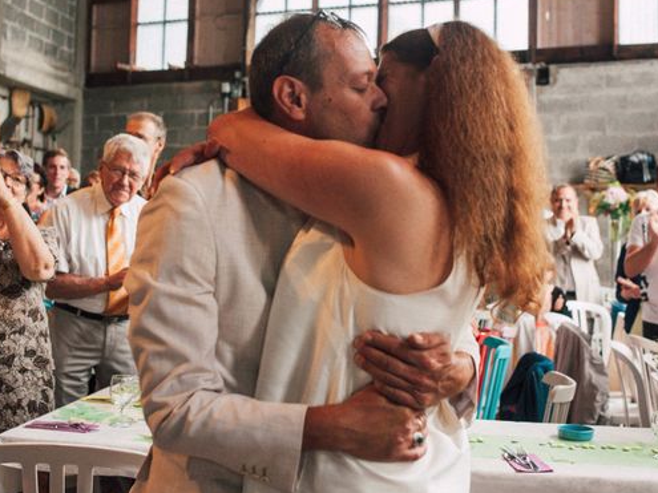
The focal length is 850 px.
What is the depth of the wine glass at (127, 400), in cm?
290.0
